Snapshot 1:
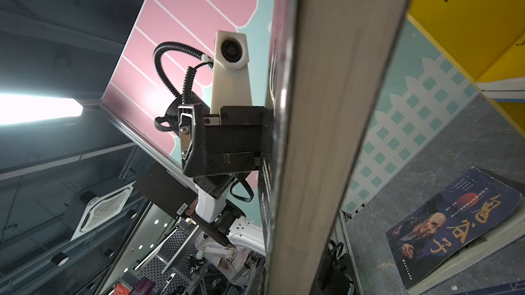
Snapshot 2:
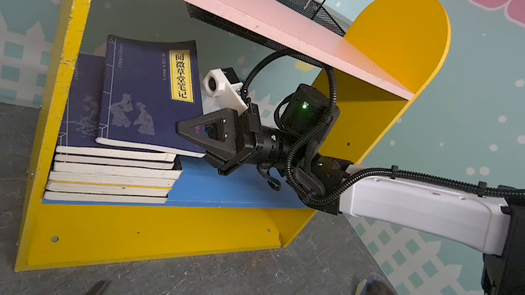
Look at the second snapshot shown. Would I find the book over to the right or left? left
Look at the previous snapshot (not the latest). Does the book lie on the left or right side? right
